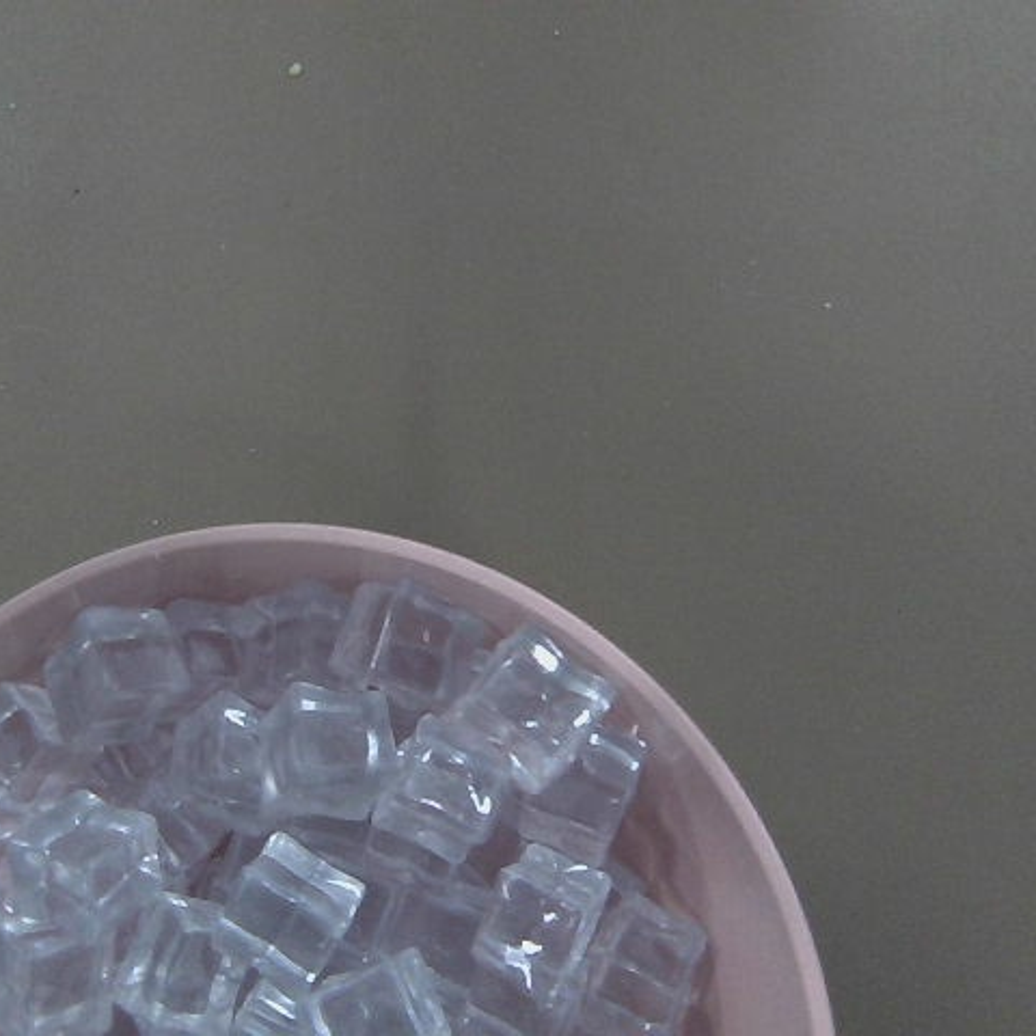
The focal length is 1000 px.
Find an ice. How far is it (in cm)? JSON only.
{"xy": [115, 678], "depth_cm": 20.5}
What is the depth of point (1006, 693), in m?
0.272
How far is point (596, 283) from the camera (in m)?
0.299
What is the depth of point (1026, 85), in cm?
29.8
